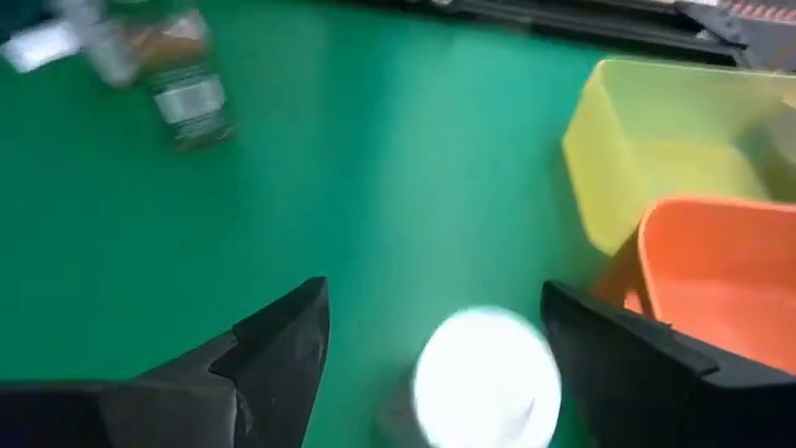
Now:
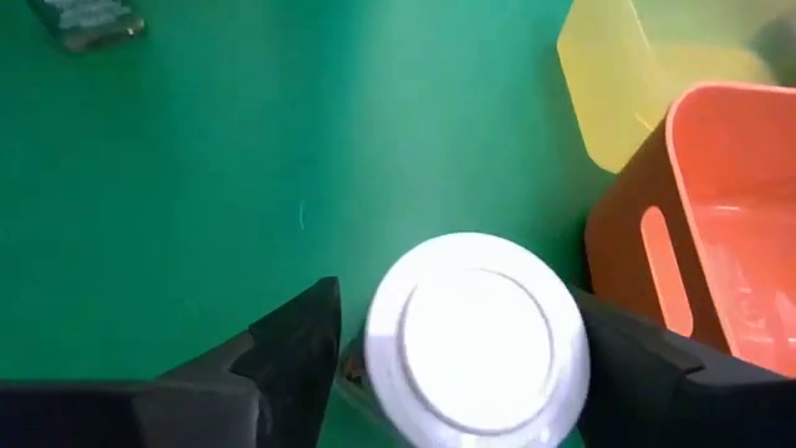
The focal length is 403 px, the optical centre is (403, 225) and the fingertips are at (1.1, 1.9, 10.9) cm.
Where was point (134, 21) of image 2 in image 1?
[226, 130]
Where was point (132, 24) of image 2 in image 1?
[224, 132]
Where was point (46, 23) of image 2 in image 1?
[167, 134]
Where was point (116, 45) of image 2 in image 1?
[212, 147]
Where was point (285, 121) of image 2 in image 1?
[332, 204]
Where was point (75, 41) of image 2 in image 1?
[184, 146]
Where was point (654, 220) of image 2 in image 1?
[633, 300]
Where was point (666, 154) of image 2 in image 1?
[637, 252]
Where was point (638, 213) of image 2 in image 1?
[623, 293]
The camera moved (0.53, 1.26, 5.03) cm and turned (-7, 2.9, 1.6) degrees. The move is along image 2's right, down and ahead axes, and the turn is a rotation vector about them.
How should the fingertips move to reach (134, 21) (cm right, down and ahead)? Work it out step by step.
Same point in image 1: (226, 130)
Lens distortion: small
Corrected for the turn = (226, 130) rotated by (7, -2.9, -1.6) degrees = (190, 79)
Shift in y = 79 - 21 = 58 px
Pixels from centre = 79 - 225 = -146 px
Depth = (focal length * move down - pixels from centre * move ahead) / shift = (403 * 1.26 - (-146) * 5.03) / 58 = (507.78 - (-734.38)) / 58 = 1242.16 / 58 = 21.4 cm
Right of the camera ~ -14.5 cm
Down from the camera ~ -11.0 cm
From the fingertips = (right, down, depth) - fingertips = (-14.5, -11.0, 21.4) - (1.1, 1.9, 10.9) = (-15.6, -12.9, 10.5) cm
Between the fingers? no
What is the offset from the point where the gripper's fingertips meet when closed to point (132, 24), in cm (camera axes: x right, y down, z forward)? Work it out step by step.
Same point in image 1: (224, 132)
Lens distortion: small
Corrected for the turn = (224, 132) rotated by (7, -2.9, -1.6) degrees = (188, 81)
Shift in y = 81 - 24 = 57 px
Pixels from centre = 81 - 225 = -144 px
Depth = (focal length * move down - pixels from centre * move ahead) / shift = (403 * 1.26 - (-144) * 5.03) / 57 = (507.78 - (-724.32)) / 57 = 1232.1 / 57 = 21.6 cm
Right of the camera ~ -14.7 cm
Down from the camera ~ -10.9 cm
From the fingertips = (right, down, depth) - fingertips = (-14.7, -10.9, 21.6) - (1.1, 1.9, 10.9) = (-15.8, -12.8, 10.7) cm
Between the fingers? no
